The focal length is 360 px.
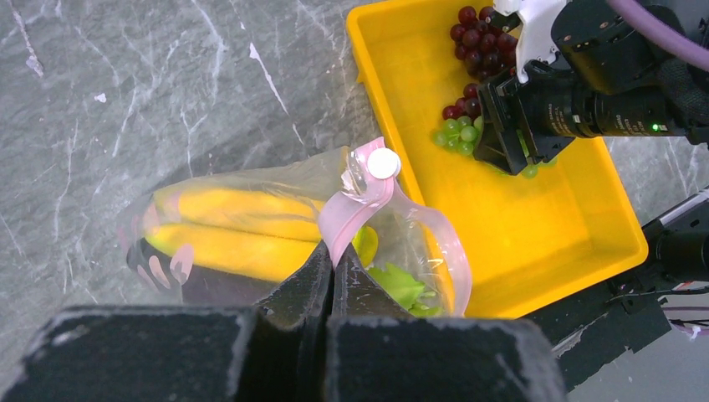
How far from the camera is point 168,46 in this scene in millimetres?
420

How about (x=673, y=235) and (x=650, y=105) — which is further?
(x=673, y=235)

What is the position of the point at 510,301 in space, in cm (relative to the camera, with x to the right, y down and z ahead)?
(17.0, 10.6, 38.9)

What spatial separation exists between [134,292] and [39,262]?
0.323 ft

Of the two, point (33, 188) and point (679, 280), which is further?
point (679, 280)

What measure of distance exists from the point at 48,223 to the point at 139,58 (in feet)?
0.673

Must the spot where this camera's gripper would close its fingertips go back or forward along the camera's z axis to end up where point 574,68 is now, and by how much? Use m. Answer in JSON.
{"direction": "forward", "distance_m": 0.096}

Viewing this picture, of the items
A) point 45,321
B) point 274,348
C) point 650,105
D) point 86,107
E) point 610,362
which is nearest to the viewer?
point 274,348

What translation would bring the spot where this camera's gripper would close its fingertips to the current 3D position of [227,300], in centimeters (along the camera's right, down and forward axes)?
(-10.2, 6.5, 15.9)

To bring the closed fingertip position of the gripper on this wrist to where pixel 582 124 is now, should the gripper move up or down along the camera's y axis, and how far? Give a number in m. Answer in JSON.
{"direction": "up", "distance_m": 0.083}

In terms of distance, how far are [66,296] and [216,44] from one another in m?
0.320

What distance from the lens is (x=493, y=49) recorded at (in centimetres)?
42.7

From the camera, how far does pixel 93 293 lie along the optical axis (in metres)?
0.370

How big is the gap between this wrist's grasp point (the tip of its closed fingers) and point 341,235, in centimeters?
2.2

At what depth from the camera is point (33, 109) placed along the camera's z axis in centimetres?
38.8

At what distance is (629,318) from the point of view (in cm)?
45.3

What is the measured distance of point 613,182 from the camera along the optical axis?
1.355 feet

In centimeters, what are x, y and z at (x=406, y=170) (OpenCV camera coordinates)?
(5.5, -3.4, 37.6)

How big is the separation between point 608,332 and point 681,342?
107 millimetres

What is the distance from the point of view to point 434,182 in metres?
0.441

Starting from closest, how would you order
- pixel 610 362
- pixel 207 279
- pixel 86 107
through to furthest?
pixel 207 279 → pixel 86 107 → pixel 610 362

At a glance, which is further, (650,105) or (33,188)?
(33,188)

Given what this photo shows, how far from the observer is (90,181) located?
38.6 centimetres

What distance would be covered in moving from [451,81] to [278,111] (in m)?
0.224

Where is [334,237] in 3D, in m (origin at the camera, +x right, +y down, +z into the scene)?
(-0.007, 0.012, 0.128)

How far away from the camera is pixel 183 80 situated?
1.366 feet

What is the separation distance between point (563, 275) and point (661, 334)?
18.1 centimetres
